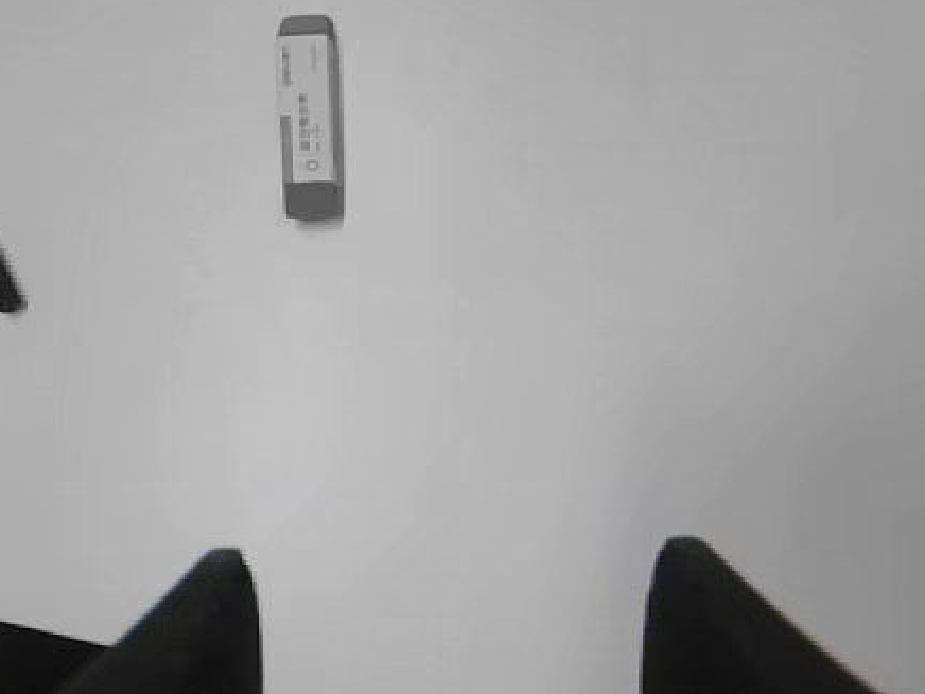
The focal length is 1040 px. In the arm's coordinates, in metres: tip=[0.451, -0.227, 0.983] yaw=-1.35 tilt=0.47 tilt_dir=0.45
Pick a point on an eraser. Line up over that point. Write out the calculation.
Eraser: at (306, 43)
Going straight down, the gripper lands at: (517, 511)
Offset right in the image ≈ -0.060 m
Offset up in the image ≈ 0.139 m
Image right, in the arm's axes = (cos(yaw), sin(yaw)) = (cos(-1.35), sin(-1.35)) = (0.219, -0.976)
Image up, in the arm's axes = (-sin(yaw), cos(yaw)) = (0.976, 0.219)
Move = offset right * image right + offset up * image up = -0.060 * (0.219, -0.976) + 0.139 * (0.976, 0.219) = (0.123, 0.089) m
New position = tip + move = (0.451, -0.227) + (0.123, 0.089) = (0.574, -0.138) m
Length of the move = sqrt(0.123^2 + 0.089^2) = 0.152 m
Already lined up (within 0.02 m)? 0.152 >= 0.02, so no
